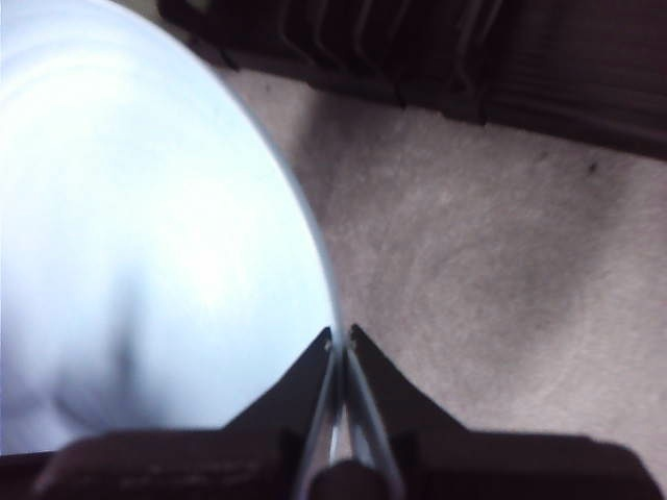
| shallower of the surface at (456, 405) and the surface at (310, 125) | the surface at (456, 405) |
| shallower of the surface at (601, 316) and the surface at (163, 25) | the surface at (601, 316) |
| shallower of the surface at (324, 275) and the surface at (584, 72) | the surface at (324, 275) |
| straight-line distance the surface at (310, 125) to the surface at (584, 72) | 169 mm |
| distance from camera to the surface at (456, 252) | 274 mm |
